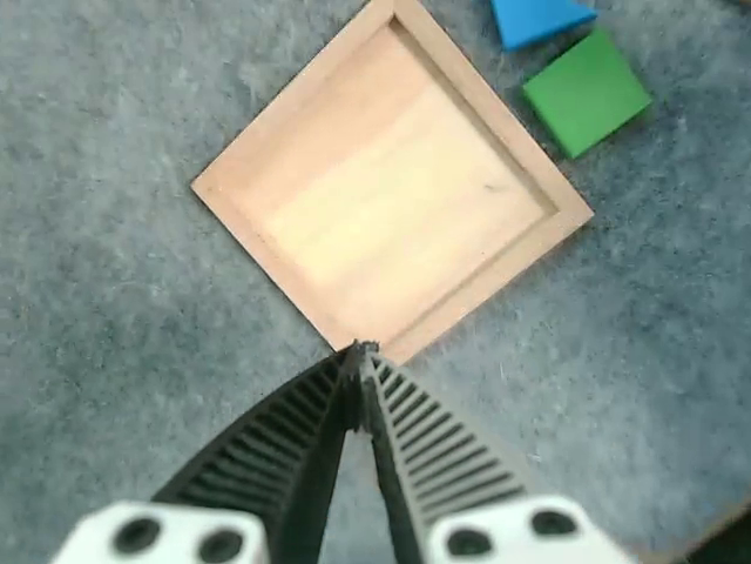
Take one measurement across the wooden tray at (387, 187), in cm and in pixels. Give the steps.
Physical size ≈ 12.0 cm
Opposite edges: (293, 80), (481, 303)
Apparent size = √((481 - 293)² + (303 - 80)²) = 292 px
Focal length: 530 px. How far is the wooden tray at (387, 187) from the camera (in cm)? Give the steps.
Depth = focal length · physical size / apparent size = 530 · 12.0 / 292 = 21.8 cm
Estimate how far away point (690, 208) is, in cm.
21.3
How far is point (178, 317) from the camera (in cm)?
25.2
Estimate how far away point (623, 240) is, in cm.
21.8
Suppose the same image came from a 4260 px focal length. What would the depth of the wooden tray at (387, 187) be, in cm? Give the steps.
Depth = focal length · physical size / apparent size = 4260 · 12.0 / 292 = 175.1 cm
